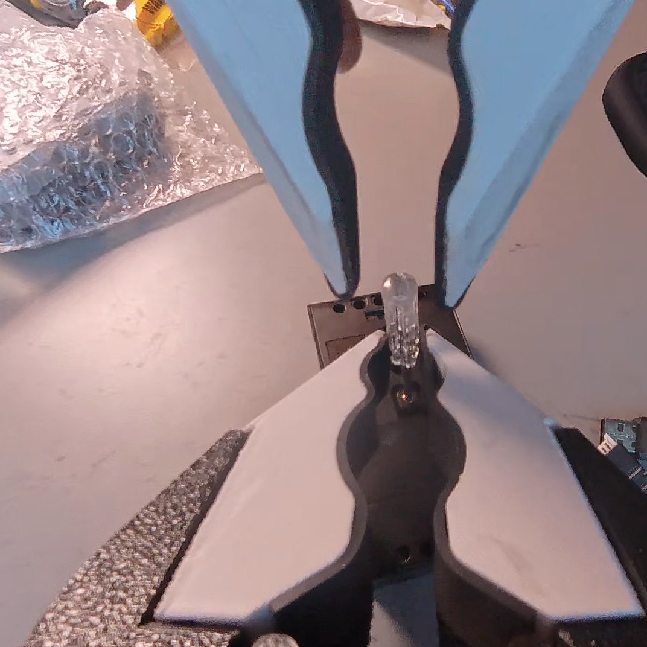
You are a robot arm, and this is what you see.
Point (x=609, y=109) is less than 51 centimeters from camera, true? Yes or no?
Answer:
Yes.
